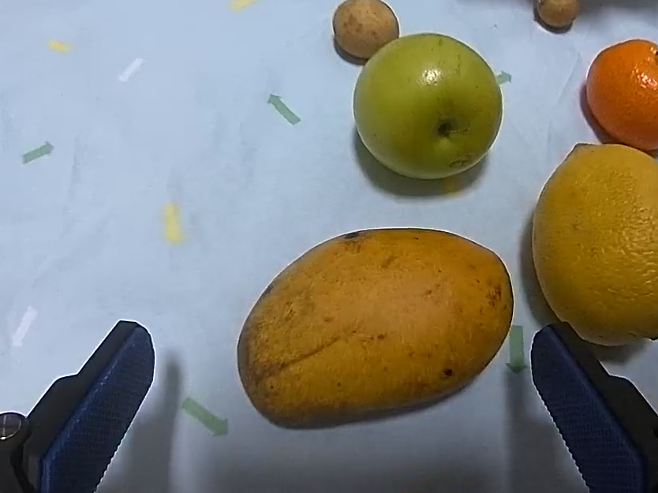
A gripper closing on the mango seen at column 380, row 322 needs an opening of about 4.8 cm.
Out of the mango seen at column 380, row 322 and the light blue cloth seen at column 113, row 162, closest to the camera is the mango.
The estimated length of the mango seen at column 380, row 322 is 7.2 cm.
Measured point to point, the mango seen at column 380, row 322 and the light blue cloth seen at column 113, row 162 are 11.6 cm apart.
